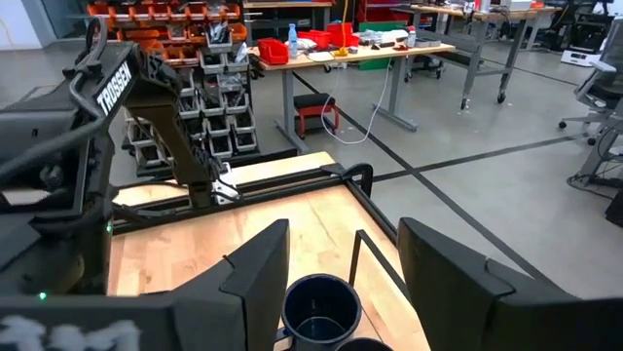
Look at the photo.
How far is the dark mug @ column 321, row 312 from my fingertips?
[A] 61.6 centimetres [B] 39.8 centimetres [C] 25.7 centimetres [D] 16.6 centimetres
[B] 39.8 centimetres
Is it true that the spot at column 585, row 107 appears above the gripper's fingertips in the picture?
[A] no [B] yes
[B] yes
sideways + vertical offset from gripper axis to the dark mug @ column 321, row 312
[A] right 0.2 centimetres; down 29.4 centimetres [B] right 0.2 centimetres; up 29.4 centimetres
[A] right 0.2 centimetres; down 29.4 centimetres
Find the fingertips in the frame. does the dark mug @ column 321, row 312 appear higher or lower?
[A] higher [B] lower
[B] lower
